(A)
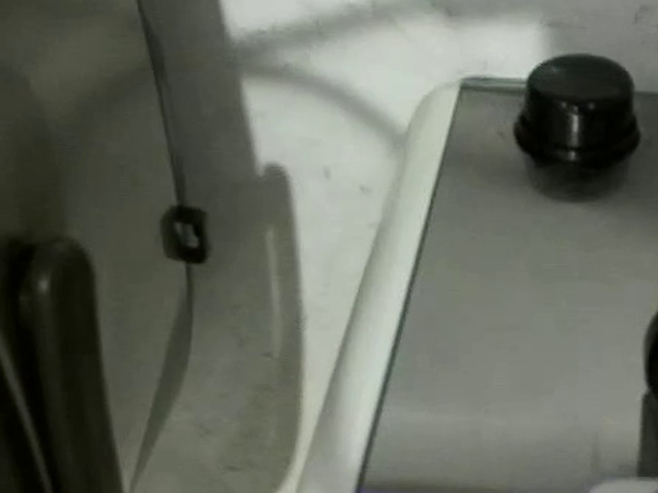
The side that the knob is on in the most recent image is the right.
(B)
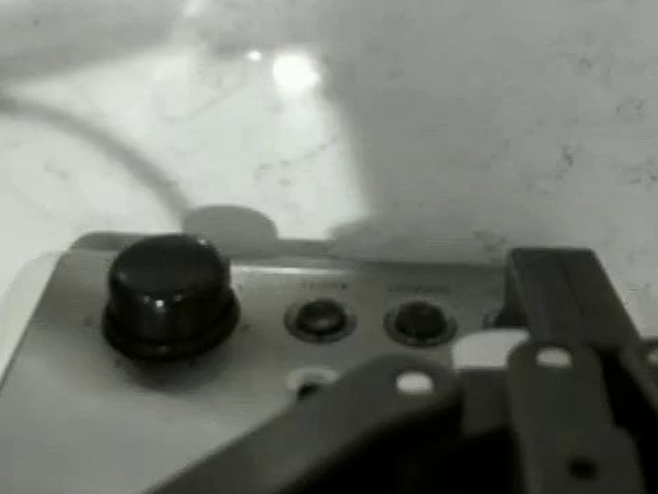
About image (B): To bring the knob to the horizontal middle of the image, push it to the right.
